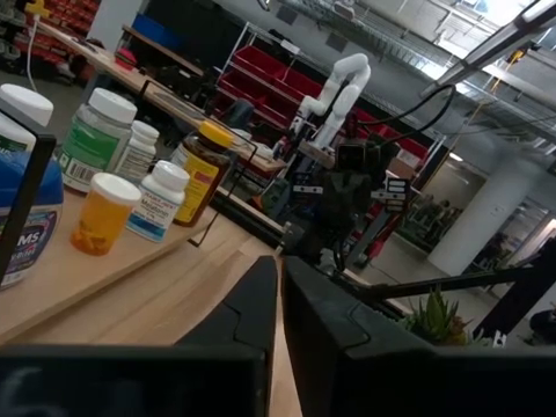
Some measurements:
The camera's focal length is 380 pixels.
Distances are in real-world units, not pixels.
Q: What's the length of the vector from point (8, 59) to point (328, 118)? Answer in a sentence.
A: A string stretched from point (8, 59) to point (328, 118) would measure 3.30 meters.
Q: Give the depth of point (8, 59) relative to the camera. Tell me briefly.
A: Along the camera's viewing axis, point (8, 59) is 3.51 meters out.
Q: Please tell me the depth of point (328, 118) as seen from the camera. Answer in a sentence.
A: The estimated depth of point (328, 118) from the camera is 2.45 meters.
